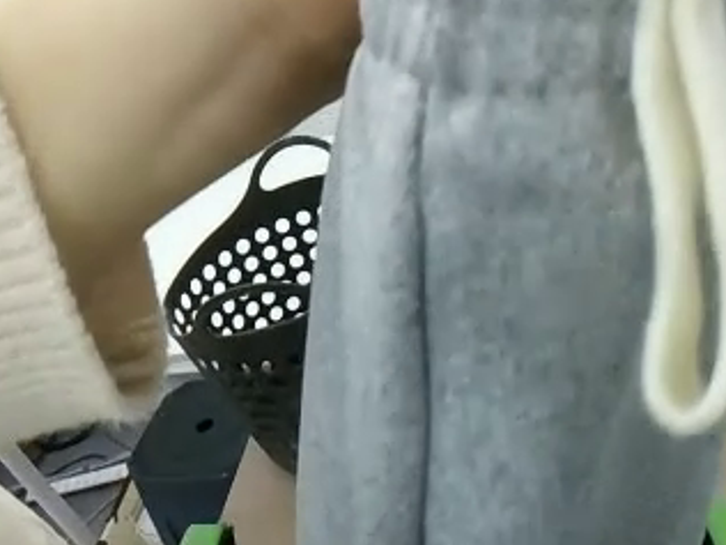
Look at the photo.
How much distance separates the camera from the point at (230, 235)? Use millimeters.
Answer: Its depth is about 782 millimeters.
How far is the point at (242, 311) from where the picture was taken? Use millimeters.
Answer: About 817 millimeters.
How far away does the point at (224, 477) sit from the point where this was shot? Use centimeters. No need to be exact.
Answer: The point at (224, 477) sits about 122 centimeters away.
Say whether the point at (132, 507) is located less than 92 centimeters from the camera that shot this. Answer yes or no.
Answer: no
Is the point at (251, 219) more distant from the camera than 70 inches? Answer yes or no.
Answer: no
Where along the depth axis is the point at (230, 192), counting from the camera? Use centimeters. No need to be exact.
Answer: Close to 137 centimeters.
